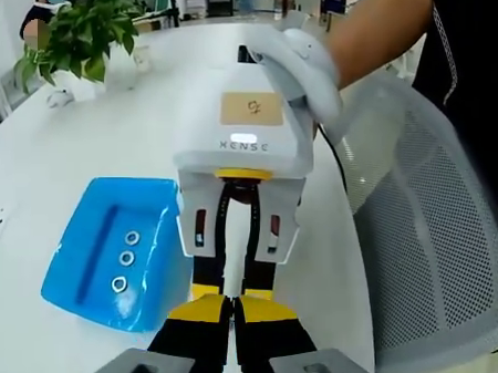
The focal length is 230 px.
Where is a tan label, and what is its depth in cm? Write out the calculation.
Location: (259, 109)
Endpoints: (221, 109), (281, 109)
Size in the image = 281 − 221 = 60 px
Real size ≈ 2.5 cm
Depth = focal length × real size ÷ size in the image = 230 × 2.5 ÷ 60 = 9.6 cm
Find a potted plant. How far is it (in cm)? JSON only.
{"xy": [91, 28], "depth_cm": 36.0}
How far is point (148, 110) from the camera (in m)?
0.481
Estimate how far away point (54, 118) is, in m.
0.516
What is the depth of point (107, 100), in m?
0.546
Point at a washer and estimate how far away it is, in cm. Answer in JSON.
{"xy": [118, 283], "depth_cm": 22.3}
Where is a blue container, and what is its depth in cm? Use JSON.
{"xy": [123, 219], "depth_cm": 28.1}
